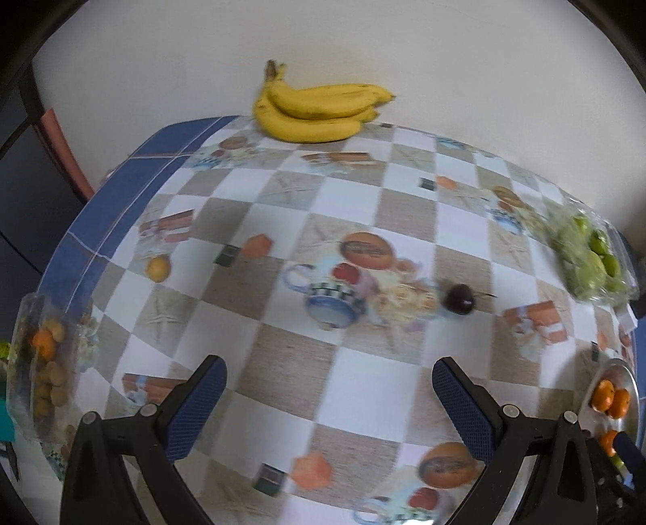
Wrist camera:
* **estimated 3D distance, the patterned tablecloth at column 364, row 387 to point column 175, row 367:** 15.9 cm.
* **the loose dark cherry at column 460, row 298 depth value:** 18.3 cm.
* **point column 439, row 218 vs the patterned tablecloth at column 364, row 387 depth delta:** 7.4 cm.
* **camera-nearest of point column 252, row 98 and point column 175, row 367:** Point column 175, row 367.
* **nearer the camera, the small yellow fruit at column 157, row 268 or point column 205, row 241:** The small yellow fruit at column 157, row 268.
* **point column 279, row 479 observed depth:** 13.6 cm.
